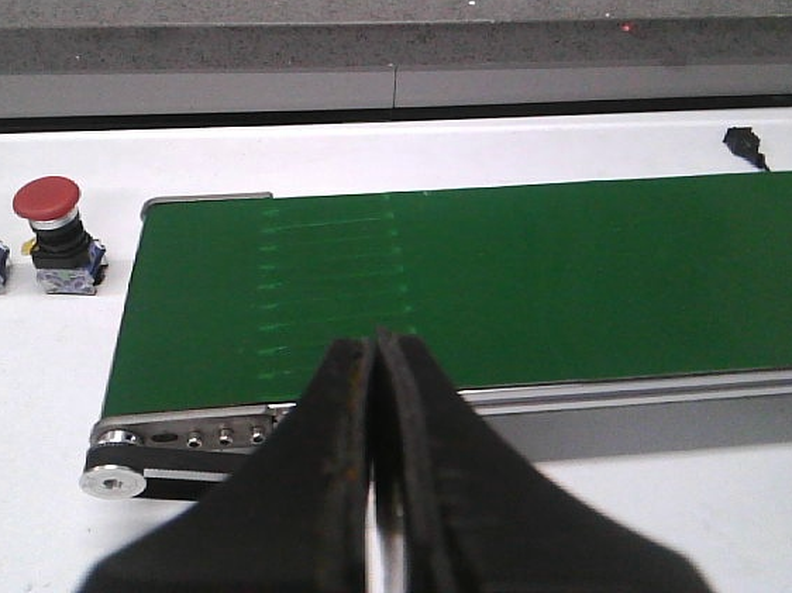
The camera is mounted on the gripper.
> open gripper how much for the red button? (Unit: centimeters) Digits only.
3.7
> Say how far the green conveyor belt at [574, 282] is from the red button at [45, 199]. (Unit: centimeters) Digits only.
31.5
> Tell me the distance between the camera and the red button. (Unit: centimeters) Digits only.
42.1
